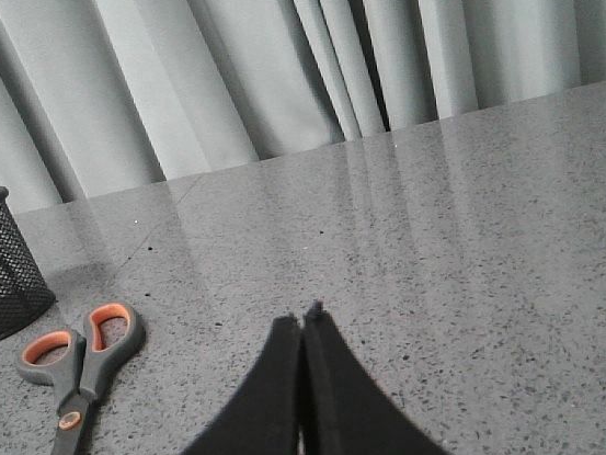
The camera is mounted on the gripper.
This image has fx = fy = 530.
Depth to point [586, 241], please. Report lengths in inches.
12.0in

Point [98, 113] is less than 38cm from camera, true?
no

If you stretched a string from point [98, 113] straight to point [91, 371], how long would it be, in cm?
44.8cm

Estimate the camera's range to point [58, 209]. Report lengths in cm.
71.3cm

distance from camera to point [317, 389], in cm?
8.4cm

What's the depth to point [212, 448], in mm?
69mm

